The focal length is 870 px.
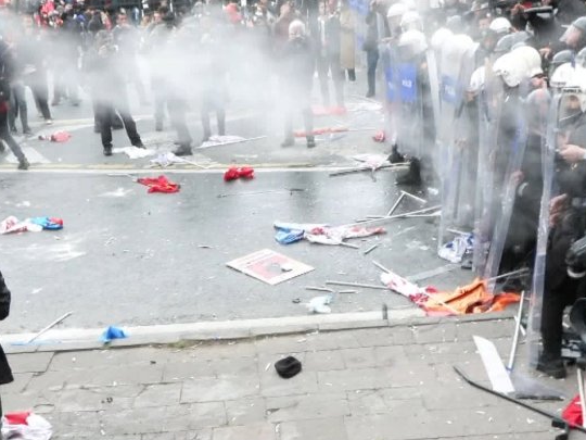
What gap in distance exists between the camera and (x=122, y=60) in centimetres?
1587

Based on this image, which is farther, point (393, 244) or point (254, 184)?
point (254, 184)

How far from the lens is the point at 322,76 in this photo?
1539cm

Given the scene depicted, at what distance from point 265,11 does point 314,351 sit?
48.3 ft

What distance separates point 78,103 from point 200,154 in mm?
5734

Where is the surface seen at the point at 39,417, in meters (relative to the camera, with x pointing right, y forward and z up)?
(-1.55, 5.23, -1.21)

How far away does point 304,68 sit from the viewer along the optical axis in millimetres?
14097

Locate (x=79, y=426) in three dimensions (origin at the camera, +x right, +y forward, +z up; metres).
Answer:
(-1.30, 5.21, -1.26)

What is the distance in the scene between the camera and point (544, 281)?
5.63 metres

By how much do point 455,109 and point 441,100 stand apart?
593 millimetres

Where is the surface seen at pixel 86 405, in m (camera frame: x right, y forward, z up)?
(-1.32, 5.47, -1.19)

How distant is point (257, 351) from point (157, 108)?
8662mm

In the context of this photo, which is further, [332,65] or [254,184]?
[332,65]

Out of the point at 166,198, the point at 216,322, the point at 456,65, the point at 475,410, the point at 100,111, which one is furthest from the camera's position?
the point at 100,111

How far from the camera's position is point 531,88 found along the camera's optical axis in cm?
677

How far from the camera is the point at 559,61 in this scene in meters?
8.24

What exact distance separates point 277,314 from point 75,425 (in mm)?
2194

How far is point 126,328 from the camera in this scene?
6850 mm

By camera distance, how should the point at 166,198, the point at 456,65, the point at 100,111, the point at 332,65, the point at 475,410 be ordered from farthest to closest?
the point at 332,65 > the point at 100,111 > the point at 166,198 > the point at 456,65 > the point at 475,410

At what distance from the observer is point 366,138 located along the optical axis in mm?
12960

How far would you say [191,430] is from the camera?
511 cm

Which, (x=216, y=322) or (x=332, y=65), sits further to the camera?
(x=332, y=65)

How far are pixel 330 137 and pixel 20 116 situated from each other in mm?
5762
